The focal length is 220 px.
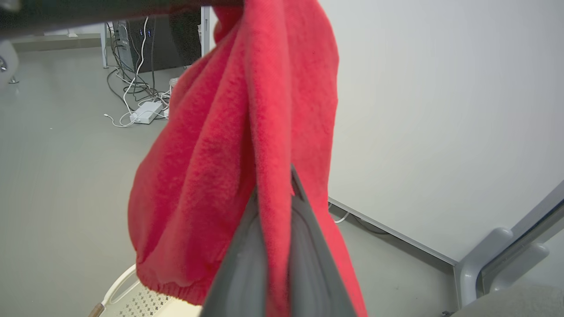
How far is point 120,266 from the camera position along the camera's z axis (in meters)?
0.514

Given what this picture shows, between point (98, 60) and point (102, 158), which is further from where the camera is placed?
point (98, 60)

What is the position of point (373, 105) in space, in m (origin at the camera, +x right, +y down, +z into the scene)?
(0.229, -0.127, 0.530)

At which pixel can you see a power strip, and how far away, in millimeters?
(147, 112), 1114 millimeters

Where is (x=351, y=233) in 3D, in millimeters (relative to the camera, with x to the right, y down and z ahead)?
(236, 255, 713)

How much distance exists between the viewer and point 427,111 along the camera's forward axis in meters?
0.476

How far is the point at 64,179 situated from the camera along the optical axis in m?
0.704

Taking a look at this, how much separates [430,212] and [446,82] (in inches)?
13.14

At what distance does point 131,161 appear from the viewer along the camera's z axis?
82.8cm

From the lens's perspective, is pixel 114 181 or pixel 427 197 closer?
pixel 427 197

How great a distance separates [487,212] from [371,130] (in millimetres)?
333

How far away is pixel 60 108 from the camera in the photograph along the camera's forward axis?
105.6 cm

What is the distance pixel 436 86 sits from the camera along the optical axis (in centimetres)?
44.8

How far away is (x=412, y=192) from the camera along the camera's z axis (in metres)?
0.568

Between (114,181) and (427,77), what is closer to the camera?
(427,77)

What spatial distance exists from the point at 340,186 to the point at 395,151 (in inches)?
7.85

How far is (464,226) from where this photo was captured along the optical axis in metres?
0.534

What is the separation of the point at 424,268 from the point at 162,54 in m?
1.832
